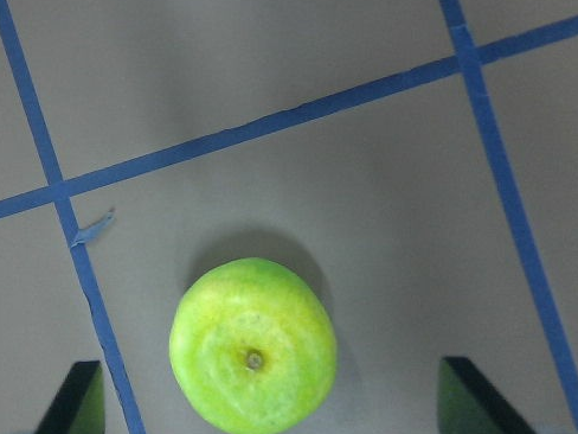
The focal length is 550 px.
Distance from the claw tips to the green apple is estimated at 8.4 cm.
